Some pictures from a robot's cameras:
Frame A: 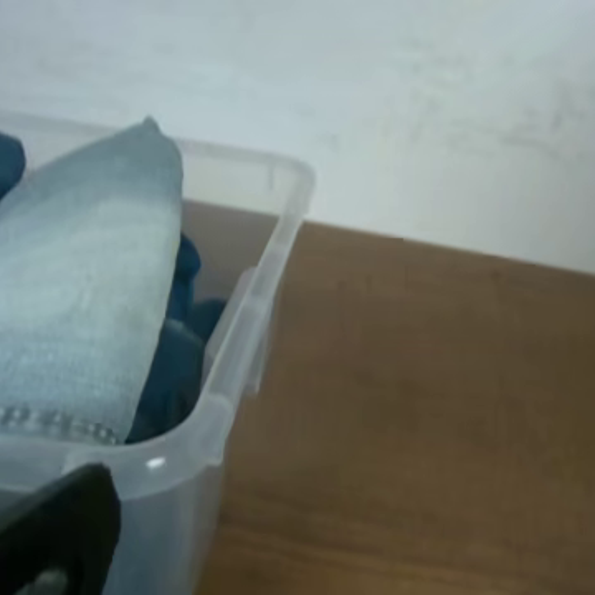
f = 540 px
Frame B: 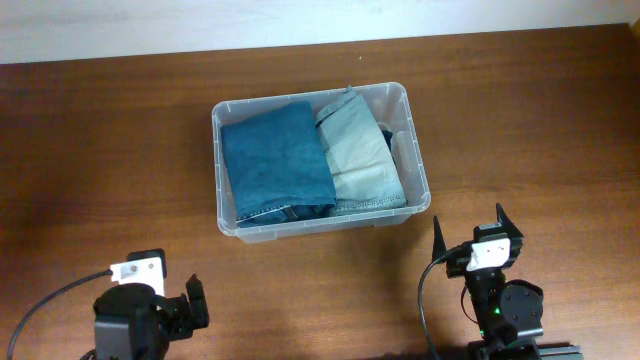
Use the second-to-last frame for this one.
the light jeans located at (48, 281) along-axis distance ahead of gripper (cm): 13.6
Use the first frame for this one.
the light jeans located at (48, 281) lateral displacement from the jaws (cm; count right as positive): -13.9
